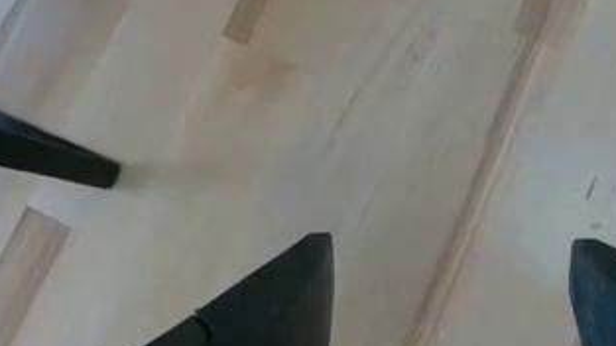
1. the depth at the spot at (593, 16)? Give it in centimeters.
23.3 cm
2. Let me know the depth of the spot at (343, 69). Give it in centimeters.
25.4 cm
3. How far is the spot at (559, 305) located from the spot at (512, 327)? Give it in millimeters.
19 mm
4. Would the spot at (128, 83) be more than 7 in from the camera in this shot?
yes
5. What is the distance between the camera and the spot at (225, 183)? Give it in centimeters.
25.9 cm
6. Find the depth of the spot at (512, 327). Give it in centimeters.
22.7 cm
